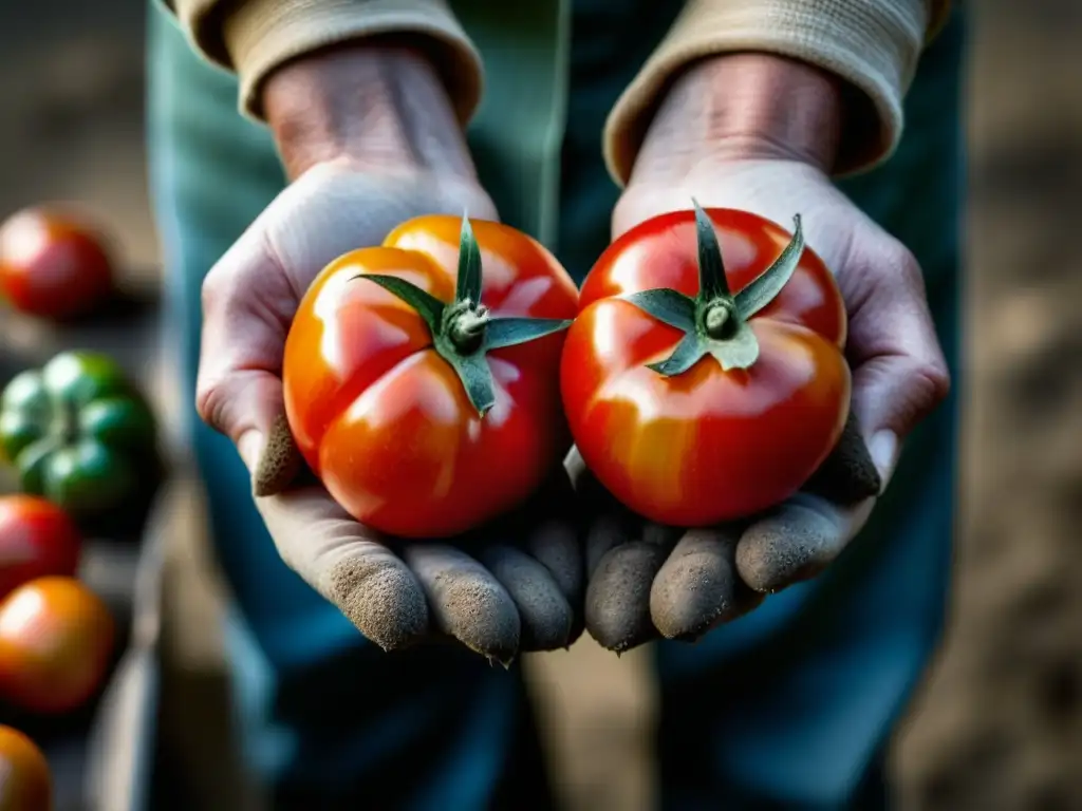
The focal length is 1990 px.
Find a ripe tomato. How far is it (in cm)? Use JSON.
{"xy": [432, 375], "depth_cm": 50.7}
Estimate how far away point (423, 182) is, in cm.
60.6
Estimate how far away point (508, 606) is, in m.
0.497
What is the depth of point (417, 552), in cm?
52.3
